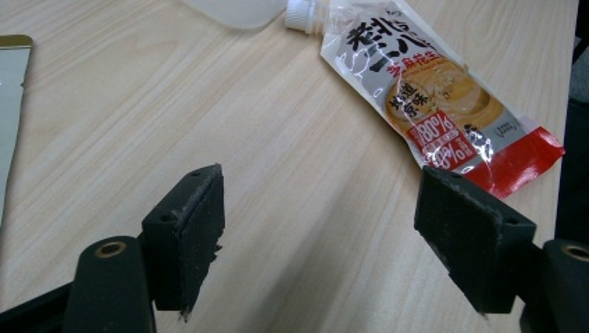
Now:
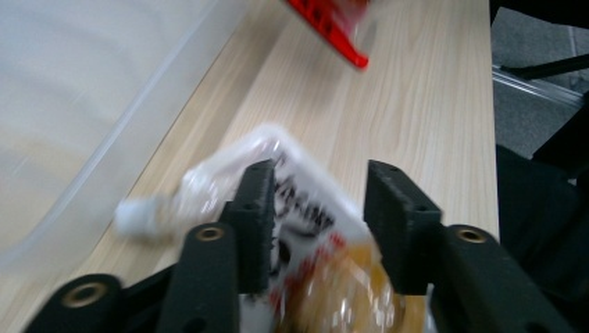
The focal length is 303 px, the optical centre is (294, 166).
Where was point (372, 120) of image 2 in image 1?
[468, 13]
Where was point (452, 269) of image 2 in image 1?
on the gripper
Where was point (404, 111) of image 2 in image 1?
[496, 14]
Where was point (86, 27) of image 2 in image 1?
out of view
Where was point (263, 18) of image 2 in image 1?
out of view
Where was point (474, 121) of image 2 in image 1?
[556, 33]
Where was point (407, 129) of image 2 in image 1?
[496, 25]
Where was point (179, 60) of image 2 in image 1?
out of view
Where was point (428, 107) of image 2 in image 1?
[516, 16]
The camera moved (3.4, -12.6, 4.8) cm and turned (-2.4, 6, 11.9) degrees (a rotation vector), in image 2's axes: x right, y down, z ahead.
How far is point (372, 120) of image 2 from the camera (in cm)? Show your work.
Same point in image 1: (468, 13)
Lens distortion: small
Corrected for the turn = (468, 13) rotated by (2.4, -6, -11.9) degrees = (397, -24)
Parallax in y = -24 − 120 = -144 px
Pixels from centre = -24 − 166 = -190 px
Depth = (focal length × move down − pixels from centre × move ahead) ÷ parallax = (303 × (-12.6) − (-190) × 4.8) ÷ (-144) = (-3817.8 − (-912)) ÷ (-144) = -2905.8 ÷ (-144) = 20.2 cm
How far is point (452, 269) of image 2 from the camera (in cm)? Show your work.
Same point in image 1: it moves with the camera, so can't triangulate
Estimated depth ≈ 6.4 cm
